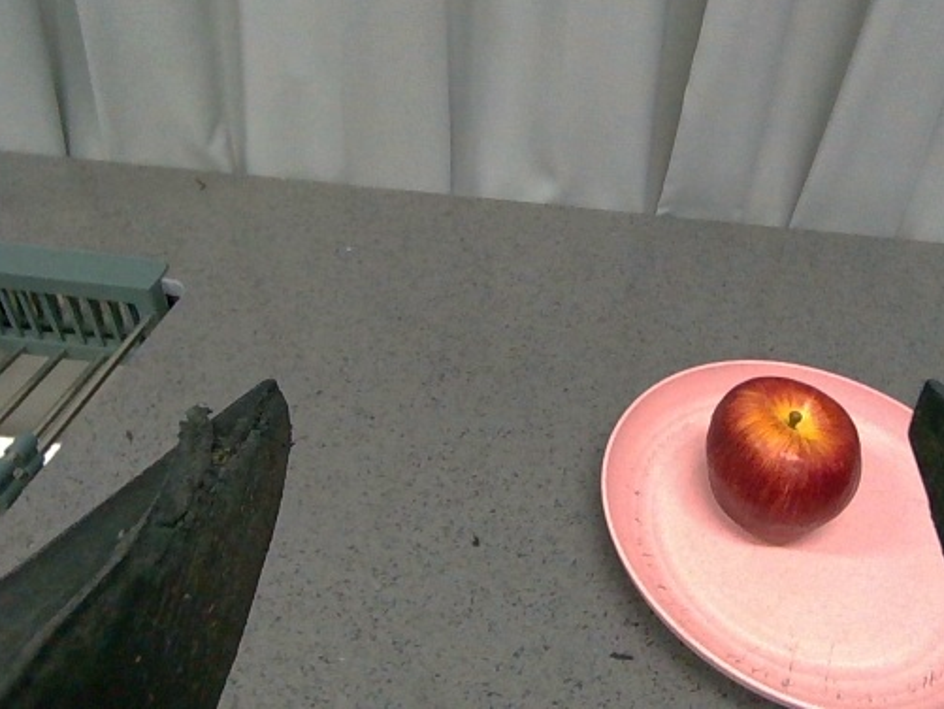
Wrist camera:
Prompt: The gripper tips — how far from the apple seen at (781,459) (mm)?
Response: 305 millimetres

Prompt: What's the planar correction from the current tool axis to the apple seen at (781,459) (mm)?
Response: 118 millimetres right, 202 millimetres down

